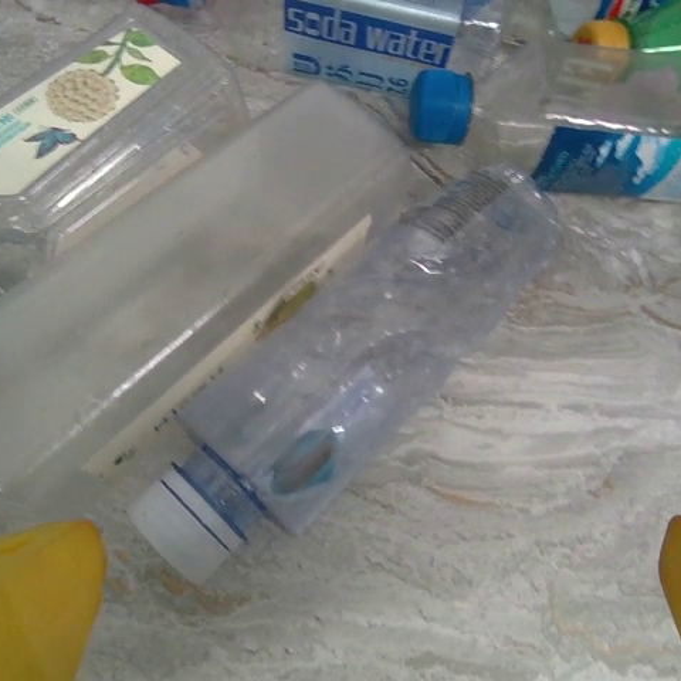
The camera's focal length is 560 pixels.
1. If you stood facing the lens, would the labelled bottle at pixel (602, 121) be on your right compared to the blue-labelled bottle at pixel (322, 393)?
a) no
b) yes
a
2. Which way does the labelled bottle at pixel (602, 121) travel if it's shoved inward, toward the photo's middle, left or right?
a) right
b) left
b
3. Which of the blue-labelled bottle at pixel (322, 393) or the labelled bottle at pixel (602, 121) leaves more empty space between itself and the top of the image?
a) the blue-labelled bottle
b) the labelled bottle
a
